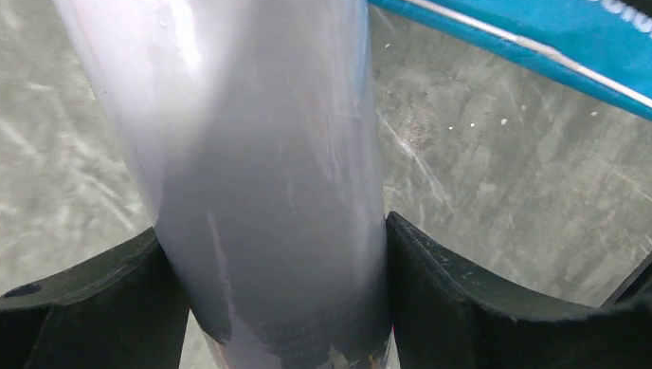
Operator: How distant is pixel x=614, y=266 from pixel x=468, y=201?
[A] 9.6 centimeters
[B] 5.0 centimeters
Robot: A
Operator: distance from camera to pixel x=468, y=201?
[A] 38.3 centimeters
[B] 21.4 centimeters
Robot: B
Operator: Estimate depth: pixel x=582, y=21.
[A] 16.8 centimeters
[B] 35.7 centimeters
[C] 52.2 centimeters
[D] 24.5 centimeters
Robot: A
Operator: the depth at pixel x=614, y=266?
[A] 10.6 centimeters
[B] 51.2 centimeters
[C] 23.3 centimeters
Robot: C
